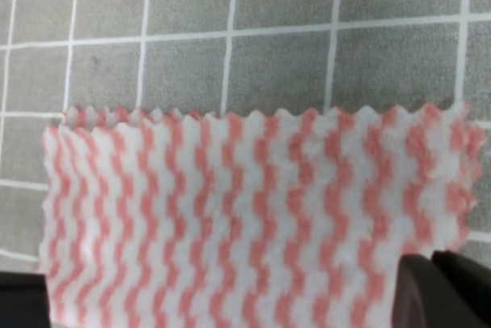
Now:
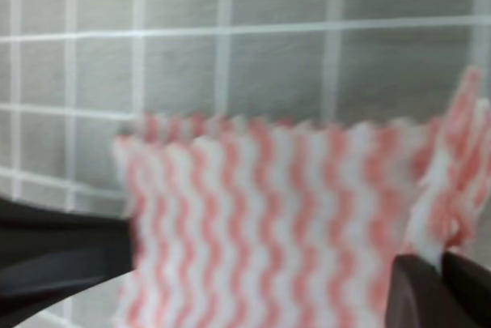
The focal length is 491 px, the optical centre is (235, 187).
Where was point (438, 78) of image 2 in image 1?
[307, 72]
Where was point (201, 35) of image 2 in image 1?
[124, 43]
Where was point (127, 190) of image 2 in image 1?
[54, 180]
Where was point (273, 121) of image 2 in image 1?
[184, 112]
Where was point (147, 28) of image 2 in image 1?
[77, 38]
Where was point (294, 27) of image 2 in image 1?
[200, 35]
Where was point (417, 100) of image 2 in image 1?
[293, 89]
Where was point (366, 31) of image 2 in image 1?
[255, 37]
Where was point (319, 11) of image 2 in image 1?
[220, 22]
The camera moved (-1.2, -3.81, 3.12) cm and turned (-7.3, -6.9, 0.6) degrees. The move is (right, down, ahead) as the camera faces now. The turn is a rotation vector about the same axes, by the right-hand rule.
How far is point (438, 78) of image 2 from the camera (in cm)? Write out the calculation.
Match in image 1: (307, 72)
Lens distortion: small
With the camera's turn undone = (307, 72) rotated by (7.3, 6.9, -0.6) degrees = (371, -2)
Disparity in y = -2 − 78 = -80 px
Pixels from centre = -2 − 187 = -189 px
Depth = (focal length × move down − pixels from centre × move ahead) ÷ disparity = (491 × (-3.81) − (-189) × 3.12) ÷ (-80) = (-1870.71 − (-589.68)) ÷ (-80) = -1281.03 ÷ (-80) = 16.0 cm
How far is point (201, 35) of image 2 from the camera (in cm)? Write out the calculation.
Match in image 1: (124, 43)
Lens distortion: small
With the camera's turn undone = (124, 43) rotated by (7.3, 6.9, -0.6) degrees = (179, -23)
Disparity in y = -23 − 35 = -58 px
Pixels from centre = -23 − 187 = -210 px
Depth = (focal length × move down − pixels from centre × move ahead) ÷ disparity = (491 × (-3.81) − (-210) × 3.12) ÷ (-58) = (-1870.71 − (-655.2)) ÷ (-58) = -1215.51 ÷ (-58) = 21.0 cm
